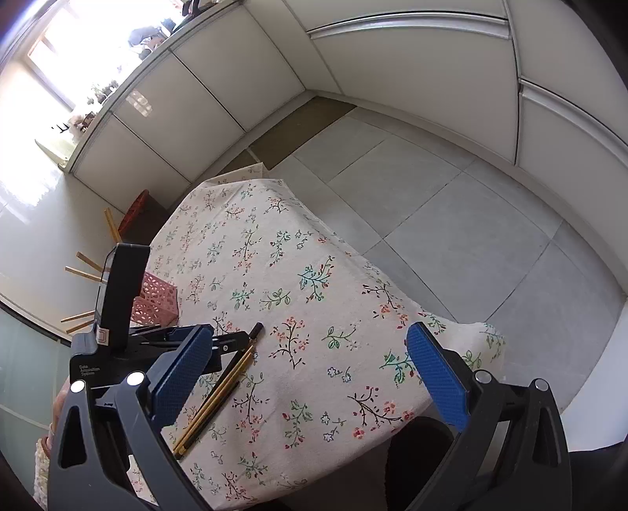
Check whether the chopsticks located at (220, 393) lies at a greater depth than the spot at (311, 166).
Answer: No
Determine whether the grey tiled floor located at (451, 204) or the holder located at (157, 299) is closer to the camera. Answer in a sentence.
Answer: Of the grey tiled floor located at (451, 204) and the holder located at (157, 299), the one in front from the camera's view is the holder.
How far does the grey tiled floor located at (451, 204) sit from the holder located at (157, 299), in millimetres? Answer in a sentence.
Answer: The direct distance between the holder located at (157, 299) and the grey tiled floor located at (451, 204) works out to 656 millimetres.
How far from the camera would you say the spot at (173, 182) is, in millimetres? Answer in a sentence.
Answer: The camera sees the spot at (173, 182) at a depth of 1125 millimetres.
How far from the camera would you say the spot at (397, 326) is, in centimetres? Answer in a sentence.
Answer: From where the picture was taken, the spot at (397, 326) is about 20.3 centimetres away.
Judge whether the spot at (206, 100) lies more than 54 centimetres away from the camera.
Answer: Yes
